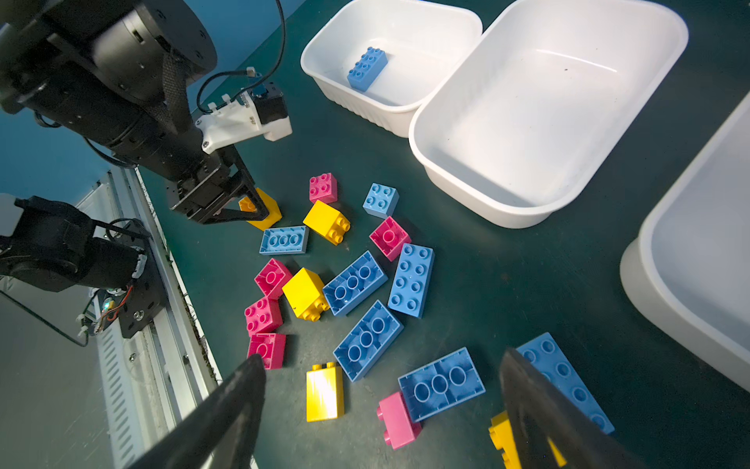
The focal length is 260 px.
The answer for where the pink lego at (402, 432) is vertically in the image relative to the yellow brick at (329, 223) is down.
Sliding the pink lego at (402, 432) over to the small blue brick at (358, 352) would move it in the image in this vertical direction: up.
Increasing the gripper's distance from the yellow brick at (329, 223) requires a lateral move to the right.
